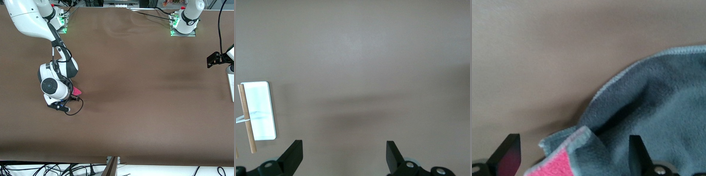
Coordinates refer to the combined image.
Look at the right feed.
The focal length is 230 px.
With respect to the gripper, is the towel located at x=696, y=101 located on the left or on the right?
Right, judging by the image.
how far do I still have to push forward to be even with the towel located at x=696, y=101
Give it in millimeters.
29mm along the approach axis.
